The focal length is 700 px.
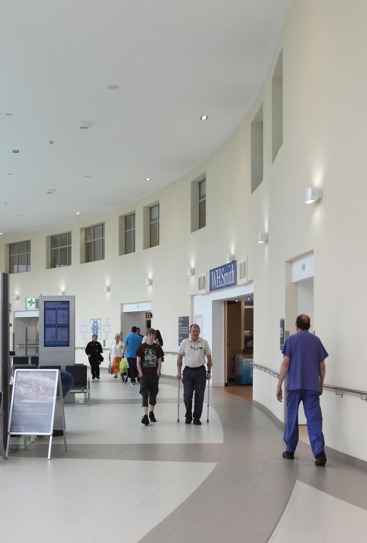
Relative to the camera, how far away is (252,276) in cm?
1319

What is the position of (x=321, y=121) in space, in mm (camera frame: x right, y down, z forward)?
(1532, -1665, 7746)

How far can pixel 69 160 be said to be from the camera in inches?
686

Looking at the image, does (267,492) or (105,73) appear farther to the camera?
(105,73)

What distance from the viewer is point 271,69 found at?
11.0m

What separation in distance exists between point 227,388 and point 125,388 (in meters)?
2.49

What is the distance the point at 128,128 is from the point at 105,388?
6.33 metres

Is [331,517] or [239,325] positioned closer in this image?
[331,517]

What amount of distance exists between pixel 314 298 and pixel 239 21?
406cm

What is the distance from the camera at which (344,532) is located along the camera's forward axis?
4.53m

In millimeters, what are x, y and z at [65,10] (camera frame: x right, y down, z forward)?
(-1529, -3376, 9010)

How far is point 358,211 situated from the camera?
6555 millimetres

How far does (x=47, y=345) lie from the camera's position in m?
14.0

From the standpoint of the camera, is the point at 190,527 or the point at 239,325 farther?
the point at 239,325

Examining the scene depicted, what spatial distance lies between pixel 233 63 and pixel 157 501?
7.65 metres

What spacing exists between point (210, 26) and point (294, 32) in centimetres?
126

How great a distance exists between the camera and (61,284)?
2806 cm

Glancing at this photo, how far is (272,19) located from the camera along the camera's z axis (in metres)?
9.45

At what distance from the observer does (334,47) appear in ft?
23.9

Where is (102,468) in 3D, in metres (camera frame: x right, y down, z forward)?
(-0.78, 1.89, 6.74)

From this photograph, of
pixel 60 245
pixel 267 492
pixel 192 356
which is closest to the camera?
pixel 267 492

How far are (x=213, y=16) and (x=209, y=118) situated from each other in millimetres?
4707

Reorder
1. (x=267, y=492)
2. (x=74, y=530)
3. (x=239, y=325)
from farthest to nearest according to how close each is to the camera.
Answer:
(x=239, y=325) → (x=267, y=492) → (x=74, y=530)
